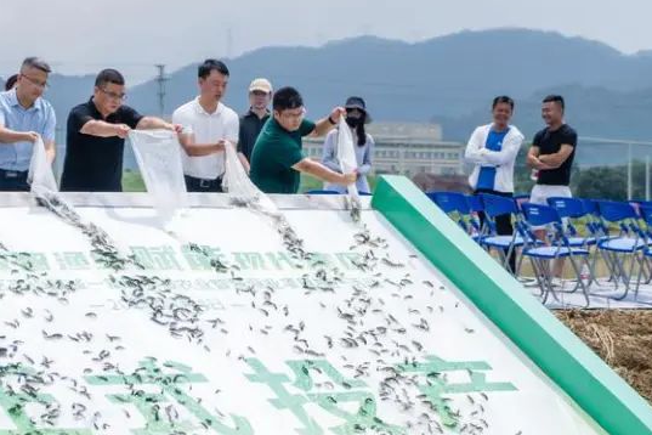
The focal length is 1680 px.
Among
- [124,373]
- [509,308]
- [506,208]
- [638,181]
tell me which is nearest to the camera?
[124,373]

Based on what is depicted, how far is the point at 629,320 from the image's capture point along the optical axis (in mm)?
12394

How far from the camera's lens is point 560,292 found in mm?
15160

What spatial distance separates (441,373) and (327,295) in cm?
84

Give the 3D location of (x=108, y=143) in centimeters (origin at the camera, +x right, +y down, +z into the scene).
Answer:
(-144, -49, 1108)

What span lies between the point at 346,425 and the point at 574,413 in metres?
1.57

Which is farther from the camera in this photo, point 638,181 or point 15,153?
point 638,181

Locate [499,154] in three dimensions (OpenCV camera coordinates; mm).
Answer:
(1554, -560, 15272)

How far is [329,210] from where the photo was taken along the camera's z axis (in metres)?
10.9

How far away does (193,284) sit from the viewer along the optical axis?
31.7ft

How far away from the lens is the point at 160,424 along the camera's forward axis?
846 cm

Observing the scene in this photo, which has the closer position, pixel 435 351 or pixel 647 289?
pixel 435 351

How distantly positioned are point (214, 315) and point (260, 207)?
4.64 feet

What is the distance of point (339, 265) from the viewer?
34.0 ft

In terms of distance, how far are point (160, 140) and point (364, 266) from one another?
152 cm

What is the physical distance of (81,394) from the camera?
849 cm

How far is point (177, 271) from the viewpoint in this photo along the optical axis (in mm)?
9748

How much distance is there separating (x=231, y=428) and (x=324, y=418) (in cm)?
58

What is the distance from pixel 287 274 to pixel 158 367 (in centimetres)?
146

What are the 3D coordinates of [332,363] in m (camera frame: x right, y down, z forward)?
(0.03, 0.81, 9.38)

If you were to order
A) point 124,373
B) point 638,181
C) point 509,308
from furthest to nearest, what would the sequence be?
1. point 638,181
2. point 509,308
3. point 124,373

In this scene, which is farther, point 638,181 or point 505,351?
point 638,181

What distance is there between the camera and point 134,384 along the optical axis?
868 cm
